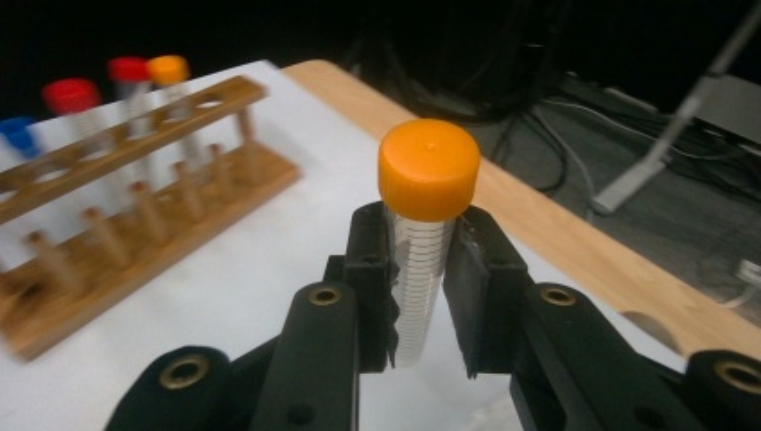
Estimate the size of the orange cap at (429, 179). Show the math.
Physical size ≈ 1.8 cm
Opposite edges: (429, 119), (429, 219)
Size in the image = 219 - 119 = 100 px
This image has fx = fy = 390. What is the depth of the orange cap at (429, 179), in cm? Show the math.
Distance = focal length · physical size / size in the image = 390 · 1.8 / 100 = 7.0 cm
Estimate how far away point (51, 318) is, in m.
0.250
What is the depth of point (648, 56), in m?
1.699
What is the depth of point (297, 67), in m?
0.588
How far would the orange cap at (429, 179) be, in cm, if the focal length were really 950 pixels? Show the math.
Distance = focal length · physical size / size in the image = 950 · 1.8 / 100 = 17.1 cm
